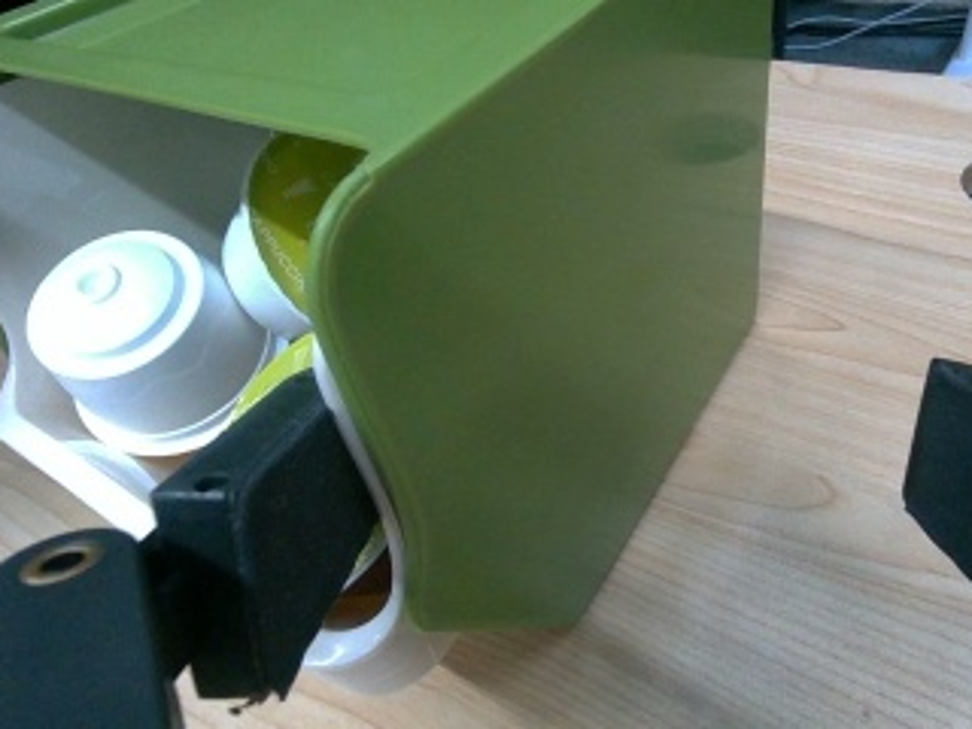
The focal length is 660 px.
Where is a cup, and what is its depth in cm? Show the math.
Position in the image: (144, 338)
Edges: (73, 400), (223, 281)
Size in the image = √((223 - 73)² + (400 - 281)²) = 191 px
Physical size ≈ 4.1 cm
Depth = focal length × physical size / size in the image = 660 × 4.1 / 191 = 14.2 cm
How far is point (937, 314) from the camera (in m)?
0.21
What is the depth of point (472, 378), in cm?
9.4
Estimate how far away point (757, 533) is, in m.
0.17
